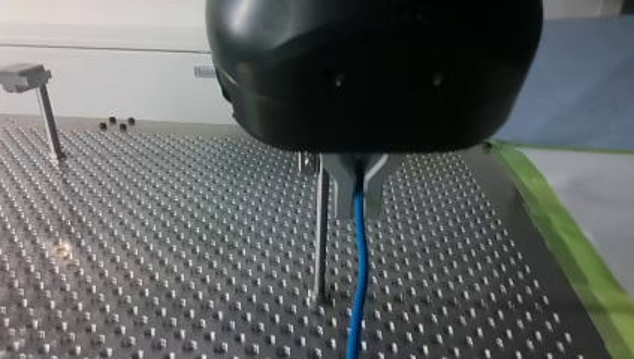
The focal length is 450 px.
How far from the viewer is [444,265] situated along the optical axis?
383mm

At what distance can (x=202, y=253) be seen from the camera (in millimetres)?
387

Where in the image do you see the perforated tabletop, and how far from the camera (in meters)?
(151, 247), 0.396 meters

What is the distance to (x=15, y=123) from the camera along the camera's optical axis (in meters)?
0.674

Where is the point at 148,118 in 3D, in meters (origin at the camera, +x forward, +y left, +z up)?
(1.174, 0.447, 0.193)

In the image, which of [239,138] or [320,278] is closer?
[320,278]

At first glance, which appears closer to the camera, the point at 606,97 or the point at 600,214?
the point at 600,214

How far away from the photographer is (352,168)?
15.9 cm

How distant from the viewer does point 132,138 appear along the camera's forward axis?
24.95 inches

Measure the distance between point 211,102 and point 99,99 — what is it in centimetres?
28.4

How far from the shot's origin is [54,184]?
0.498 metres

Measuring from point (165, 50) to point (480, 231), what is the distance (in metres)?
0.932

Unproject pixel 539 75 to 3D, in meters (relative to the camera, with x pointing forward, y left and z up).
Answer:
(0.896, -0.426, 0.232)

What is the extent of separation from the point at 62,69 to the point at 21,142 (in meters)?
0.624

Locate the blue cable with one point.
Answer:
(362, 283)

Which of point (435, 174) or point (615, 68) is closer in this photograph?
point (435, 174)

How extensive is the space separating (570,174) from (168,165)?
1.642 feet

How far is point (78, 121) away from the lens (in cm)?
68.7

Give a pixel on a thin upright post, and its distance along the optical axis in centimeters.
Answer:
(322, 241), 31.6 centimeters

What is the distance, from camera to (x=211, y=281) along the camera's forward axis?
354 millimetres
